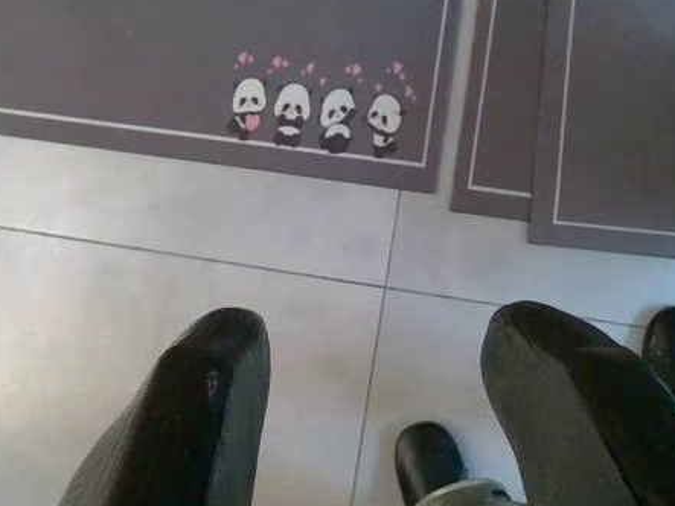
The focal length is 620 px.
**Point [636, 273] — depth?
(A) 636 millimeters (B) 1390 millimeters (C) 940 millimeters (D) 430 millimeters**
A

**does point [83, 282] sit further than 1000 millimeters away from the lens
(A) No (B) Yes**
A

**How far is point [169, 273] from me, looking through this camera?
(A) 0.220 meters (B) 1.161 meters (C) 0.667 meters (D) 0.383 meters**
C

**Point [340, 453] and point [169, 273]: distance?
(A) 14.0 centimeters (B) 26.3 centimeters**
B

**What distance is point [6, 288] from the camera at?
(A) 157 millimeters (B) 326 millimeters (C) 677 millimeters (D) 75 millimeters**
C

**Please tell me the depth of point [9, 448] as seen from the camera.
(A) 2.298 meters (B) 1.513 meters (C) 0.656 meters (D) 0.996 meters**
C

